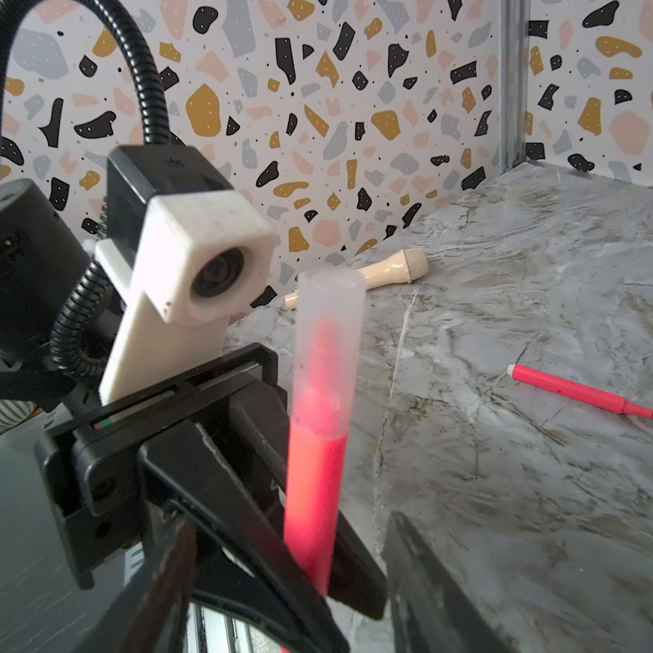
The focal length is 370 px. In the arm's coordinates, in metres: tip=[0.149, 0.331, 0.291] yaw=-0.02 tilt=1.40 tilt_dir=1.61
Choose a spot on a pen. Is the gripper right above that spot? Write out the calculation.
Pen: pixel (316, 474)
Spot straight below the gripper: (303, 549)
Error right in the picture ~ 0.010 m
Error up in the picture ~ 0.007 m
Picture right, in the arm's axes = (cos(yaw), sin(yaw)) = (cos(-0.02), sin(-0.02)) = (1.000, -0.020)
Picture up, in the arm's axes = (-sin(yaw), cos(yaw)) = (0.020, 1.000)
Move = error right * picture right + error up * picture up = 0.010 * (1.000, -0.020) + 0.007 * (0.020, 1.000) = (0.010, 0.007) m
Goal = tip + move = (0.149, 0.331) + (0.010, 0.007) = (0.159, 0.338) m
Length of the move = sqrt(0.010**2 + 0.007**2) = 0.012 m
Lined up (within 0.02 m)? 0.012 < 0.02, so yes
